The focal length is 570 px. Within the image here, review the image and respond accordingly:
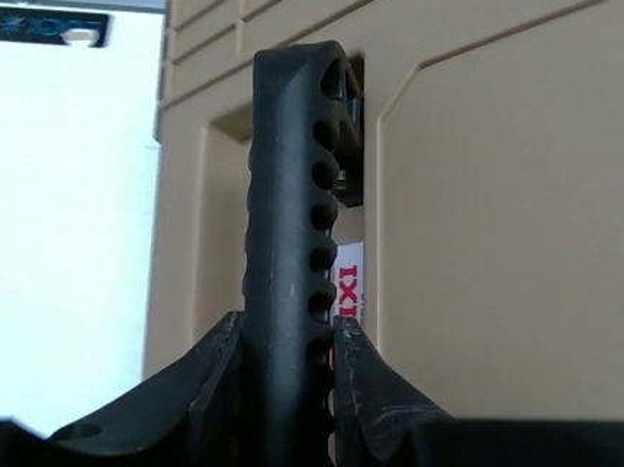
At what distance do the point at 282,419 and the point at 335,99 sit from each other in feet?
0.246

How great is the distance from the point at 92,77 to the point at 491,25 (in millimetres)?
435

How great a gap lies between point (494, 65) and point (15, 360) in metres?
0.434

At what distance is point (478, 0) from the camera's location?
0.518 feet

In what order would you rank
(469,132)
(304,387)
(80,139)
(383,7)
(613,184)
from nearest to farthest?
1. (304,387)
2. (613,184)
3. (469,132)
4. (383,7)
5. (80,139)

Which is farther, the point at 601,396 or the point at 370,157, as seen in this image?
the point at 370,157

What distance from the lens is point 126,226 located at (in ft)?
1.547

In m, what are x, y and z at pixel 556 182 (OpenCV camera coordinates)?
(0.060, -0.012, 0.139)

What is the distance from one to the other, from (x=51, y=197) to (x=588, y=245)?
44.9cm

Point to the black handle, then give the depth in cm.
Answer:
(293, 171), 12.4 cm

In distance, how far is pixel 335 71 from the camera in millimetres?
137

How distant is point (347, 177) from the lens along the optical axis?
16.7cm

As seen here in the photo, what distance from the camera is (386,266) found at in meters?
0.160

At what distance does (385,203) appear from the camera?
0.535 feet

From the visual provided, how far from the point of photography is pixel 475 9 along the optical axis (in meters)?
0.158

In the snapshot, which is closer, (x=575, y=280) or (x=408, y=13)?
(x=575, y=280)

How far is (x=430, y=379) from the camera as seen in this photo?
0.146 m

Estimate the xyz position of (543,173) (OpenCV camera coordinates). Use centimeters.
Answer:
(5.7, -1.5, 14.1)
